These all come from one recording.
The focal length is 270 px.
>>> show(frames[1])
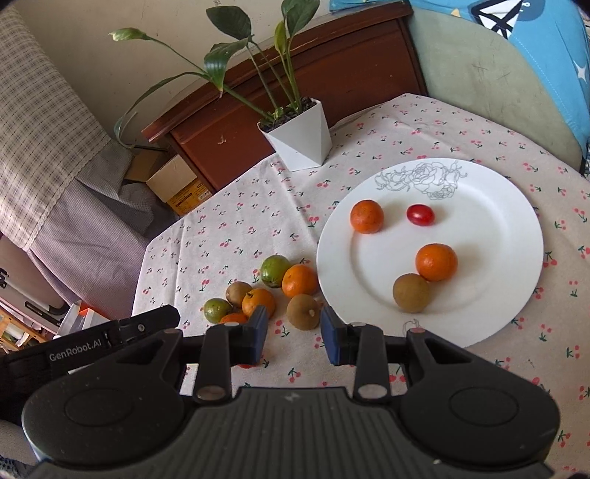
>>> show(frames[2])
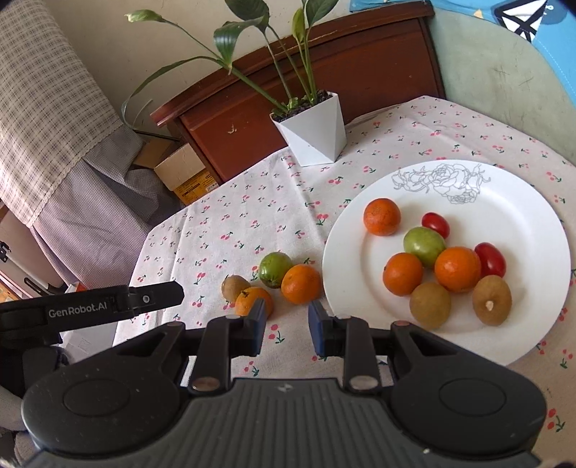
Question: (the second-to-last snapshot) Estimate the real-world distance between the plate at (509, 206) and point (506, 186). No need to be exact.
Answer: 1 inch

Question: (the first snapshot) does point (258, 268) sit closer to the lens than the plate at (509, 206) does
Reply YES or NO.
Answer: NO

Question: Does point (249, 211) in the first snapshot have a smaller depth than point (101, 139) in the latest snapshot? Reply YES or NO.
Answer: YES

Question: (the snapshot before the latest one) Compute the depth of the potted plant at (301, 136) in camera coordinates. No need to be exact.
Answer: 14 inches

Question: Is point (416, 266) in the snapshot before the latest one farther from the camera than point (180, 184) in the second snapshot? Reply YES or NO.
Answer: NO

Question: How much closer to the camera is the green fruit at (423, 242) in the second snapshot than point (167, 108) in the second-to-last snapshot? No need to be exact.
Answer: 8 inches

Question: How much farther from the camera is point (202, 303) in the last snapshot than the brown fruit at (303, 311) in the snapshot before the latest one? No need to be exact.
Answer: 2 inches

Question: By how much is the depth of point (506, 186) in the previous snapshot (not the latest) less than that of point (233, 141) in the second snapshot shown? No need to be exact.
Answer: 9 inches

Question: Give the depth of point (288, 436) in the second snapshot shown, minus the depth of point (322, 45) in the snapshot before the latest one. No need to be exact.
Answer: -12 inches

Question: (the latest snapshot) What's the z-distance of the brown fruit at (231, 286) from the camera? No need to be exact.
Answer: 9 inches

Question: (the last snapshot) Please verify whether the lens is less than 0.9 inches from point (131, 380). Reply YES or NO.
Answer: NO

